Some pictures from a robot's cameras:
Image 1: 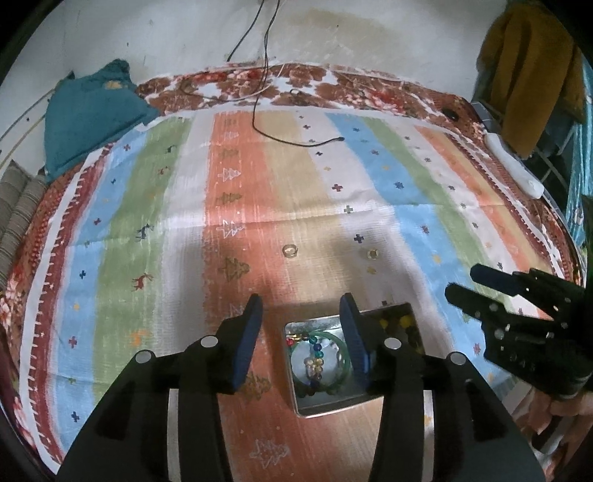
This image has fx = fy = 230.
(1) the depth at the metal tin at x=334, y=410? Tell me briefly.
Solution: Roughly 0.155 meters from the viewpoint.
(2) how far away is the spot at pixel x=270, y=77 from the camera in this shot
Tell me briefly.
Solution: Roughly 0.681 meters.
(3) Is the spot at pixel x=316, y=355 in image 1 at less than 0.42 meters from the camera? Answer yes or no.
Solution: yes
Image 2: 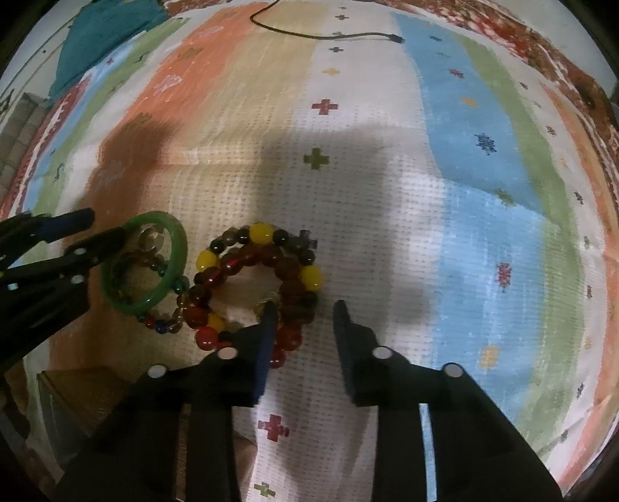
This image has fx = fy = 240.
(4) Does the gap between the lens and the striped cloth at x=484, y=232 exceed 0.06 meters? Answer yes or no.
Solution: yes
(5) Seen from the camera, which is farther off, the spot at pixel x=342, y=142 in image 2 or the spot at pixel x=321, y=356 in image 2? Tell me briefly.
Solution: the spot at pixel x=342, y=142 in image 2
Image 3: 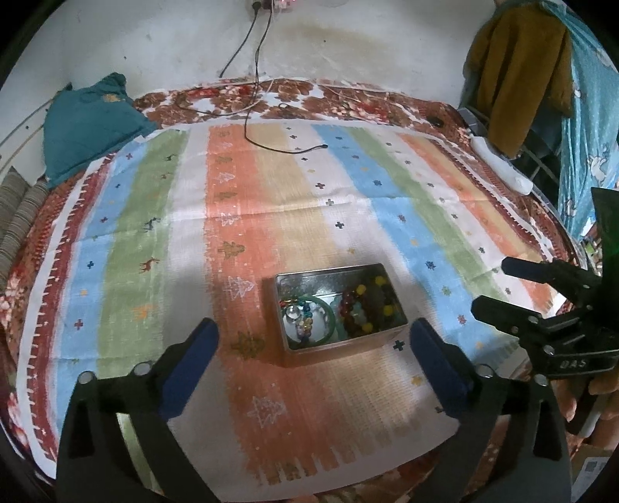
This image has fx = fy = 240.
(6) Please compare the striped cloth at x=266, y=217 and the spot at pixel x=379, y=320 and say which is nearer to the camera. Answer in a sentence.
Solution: The spot at pixel x=379, y=320 is closest.
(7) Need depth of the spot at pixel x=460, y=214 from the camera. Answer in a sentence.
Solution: That's 0.537 meters.
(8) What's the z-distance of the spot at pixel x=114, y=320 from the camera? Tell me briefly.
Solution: 0.237 meters or so.
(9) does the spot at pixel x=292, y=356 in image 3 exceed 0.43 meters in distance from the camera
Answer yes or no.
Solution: no
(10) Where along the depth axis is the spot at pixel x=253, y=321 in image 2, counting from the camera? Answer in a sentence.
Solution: The depth is 0.129 meters.
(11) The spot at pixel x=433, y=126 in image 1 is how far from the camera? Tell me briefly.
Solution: Maybe 0.720 meters.
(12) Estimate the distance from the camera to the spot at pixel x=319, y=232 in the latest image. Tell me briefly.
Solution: Maybe 0.406 meters.
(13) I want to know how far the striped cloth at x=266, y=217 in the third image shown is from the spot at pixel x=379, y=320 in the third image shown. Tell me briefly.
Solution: Somewhere around 0.252 meters.
